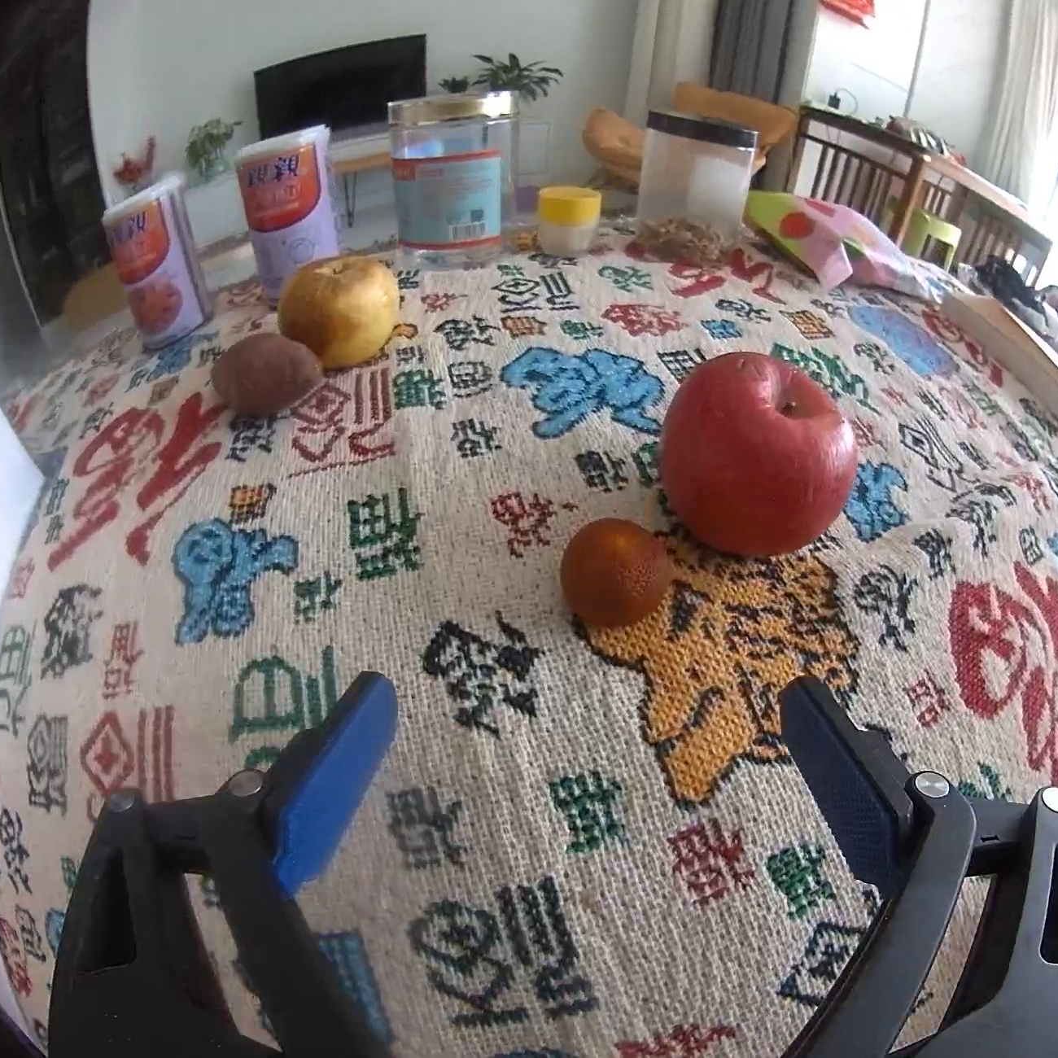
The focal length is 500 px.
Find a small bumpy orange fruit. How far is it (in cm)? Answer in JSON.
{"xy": [613, 563], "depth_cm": 13.3}
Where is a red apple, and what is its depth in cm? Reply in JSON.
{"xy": [757, 449], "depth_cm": 12.9}
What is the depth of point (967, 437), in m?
0.233
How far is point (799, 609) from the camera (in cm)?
15.4
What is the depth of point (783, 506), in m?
0.134
